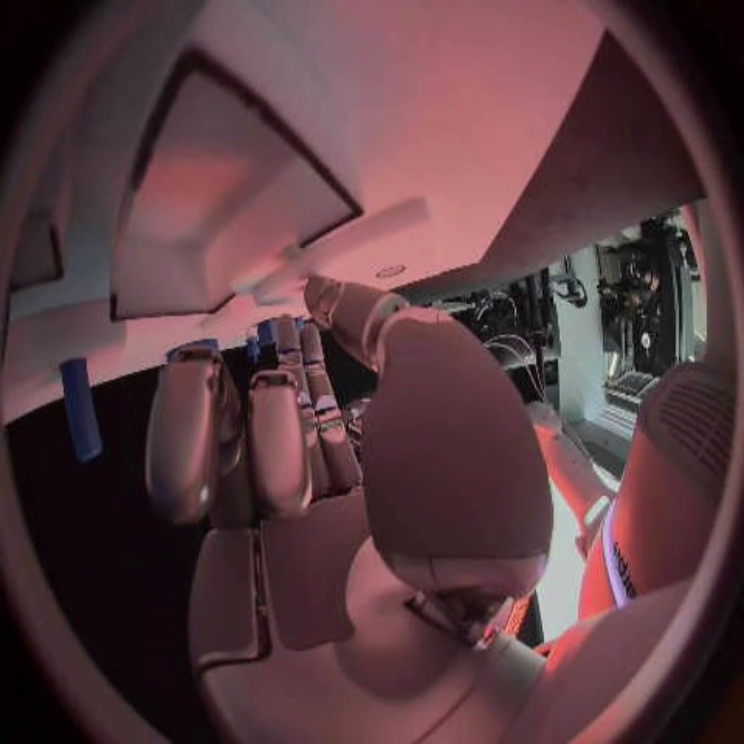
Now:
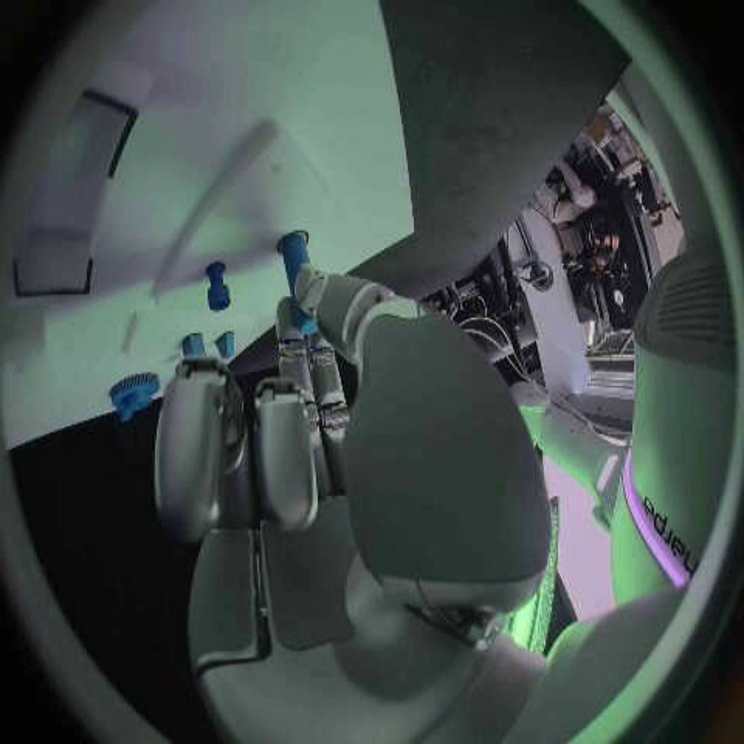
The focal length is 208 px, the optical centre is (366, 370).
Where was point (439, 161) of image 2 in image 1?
[523, 227]
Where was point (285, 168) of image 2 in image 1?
[418, 230]
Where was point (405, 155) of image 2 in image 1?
[503, 226]
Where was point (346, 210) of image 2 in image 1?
[440, 251]
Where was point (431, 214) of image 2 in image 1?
[499, 252]
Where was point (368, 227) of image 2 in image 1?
[448, 259]
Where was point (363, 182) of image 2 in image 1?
[463, 237]
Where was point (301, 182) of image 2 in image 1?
[422, 237]
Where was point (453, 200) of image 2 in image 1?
[520, 246]
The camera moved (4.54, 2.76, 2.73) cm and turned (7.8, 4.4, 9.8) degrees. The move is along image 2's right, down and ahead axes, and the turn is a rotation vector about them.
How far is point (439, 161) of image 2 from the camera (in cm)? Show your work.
Match in image 1: (523, 227)
Lens distortion: too large to triangulate
Depth by eye ≈ 11.3 cm
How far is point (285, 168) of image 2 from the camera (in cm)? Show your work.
Match in image 1: (418, 230)
Lens distortion: too large to triangulate
Depth by eye ≈ 7.2 cm
